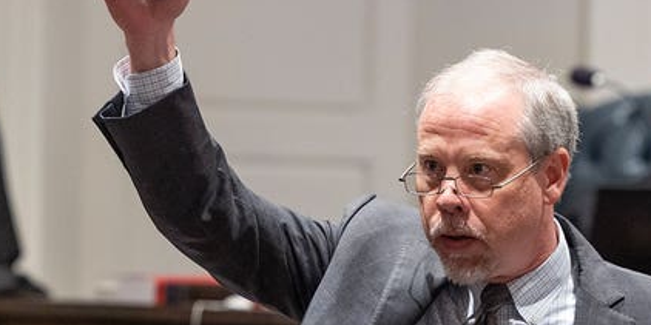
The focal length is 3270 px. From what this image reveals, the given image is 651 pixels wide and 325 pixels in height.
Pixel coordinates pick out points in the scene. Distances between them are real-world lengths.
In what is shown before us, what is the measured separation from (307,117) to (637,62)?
1213 millimetres

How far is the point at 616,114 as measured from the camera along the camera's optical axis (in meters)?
10.2

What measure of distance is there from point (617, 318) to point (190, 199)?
0.63 m

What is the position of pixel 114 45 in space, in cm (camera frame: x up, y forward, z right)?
(39, 1075, -69)

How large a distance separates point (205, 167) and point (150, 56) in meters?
0.19

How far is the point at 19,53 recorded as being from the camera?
10385 mm

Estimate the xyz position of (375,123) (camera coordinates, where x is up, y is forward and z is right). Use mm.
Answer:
(133, 11286, 173)

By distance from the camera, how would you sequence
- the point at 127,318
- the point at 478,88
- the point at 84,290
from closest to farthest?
1. the point at 478,88
2. the point at 127,318
3. the point at 84,290

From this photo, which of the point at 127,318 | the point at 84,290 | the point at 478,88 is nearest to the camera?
the point at 478,88

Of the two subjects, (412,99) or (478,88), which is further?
(412,99)

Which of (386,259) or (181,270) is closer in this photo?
(386,259)

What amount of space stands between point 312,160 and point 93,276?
91cm

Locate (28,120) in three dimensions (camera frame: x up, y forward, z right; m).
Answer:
(0.13, 10.50, -0.95)

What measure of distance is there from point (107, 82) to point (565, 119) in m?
6.21

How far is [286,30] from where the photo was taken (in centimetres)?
1108

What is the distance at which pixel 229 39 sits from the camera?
431 inches

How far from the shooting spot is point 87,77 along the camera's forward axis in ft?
35.0

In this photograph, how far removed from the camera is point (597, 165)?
10.2m

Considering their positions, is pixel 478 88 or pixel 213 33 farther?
pixel 213 33

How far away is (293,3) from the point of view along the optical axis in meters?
11.1

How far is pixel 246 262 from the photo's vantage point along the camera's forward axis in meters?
4.52

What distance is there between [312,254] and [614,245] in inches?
115

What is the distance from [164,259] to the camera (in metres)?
10.8
